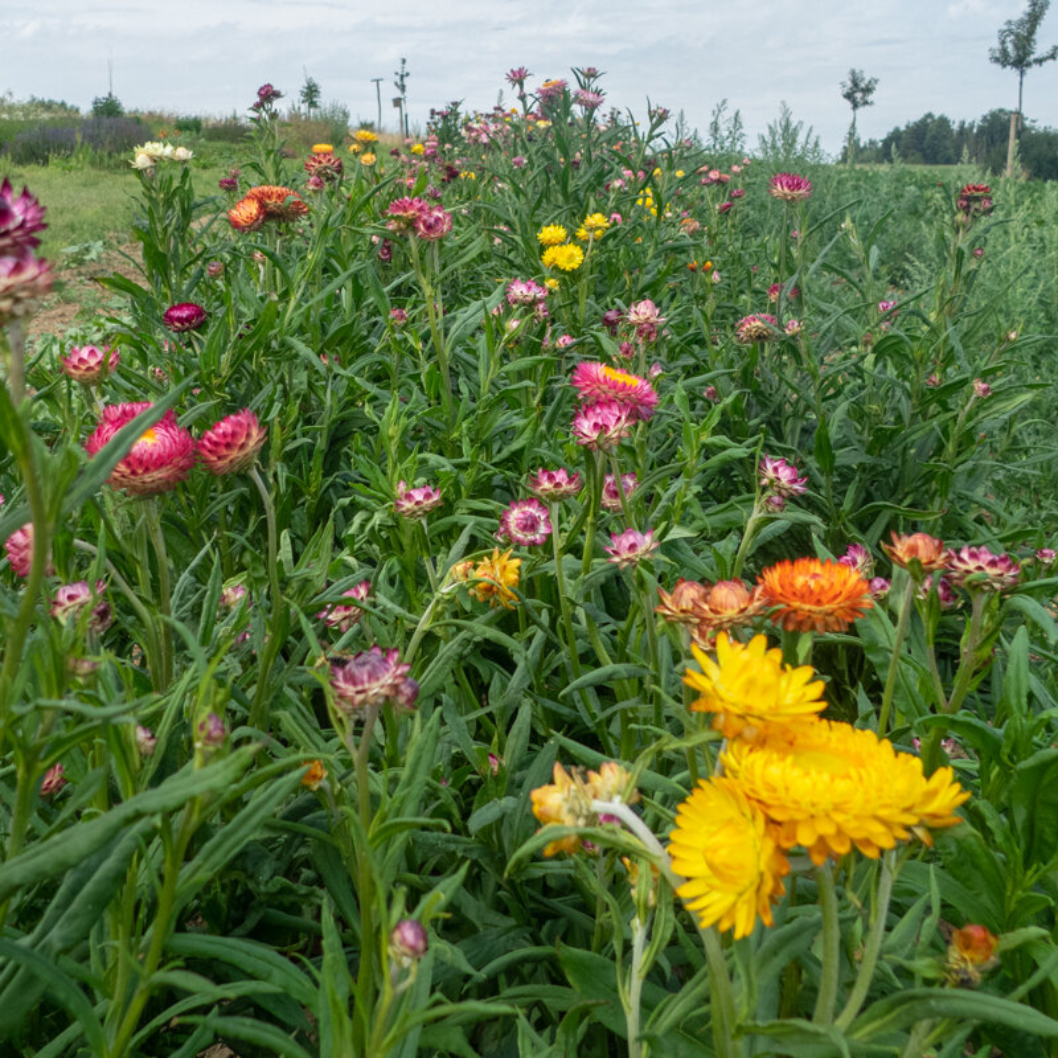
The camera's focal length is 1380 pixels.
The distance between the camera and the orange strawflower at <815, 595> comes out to fifty centimetres.
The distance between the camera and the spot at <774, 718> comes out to forty-one centimetres.
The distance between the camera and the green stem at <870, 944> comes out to forty-four centimetres.
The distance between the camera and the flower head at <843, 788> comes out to forty centimetres.
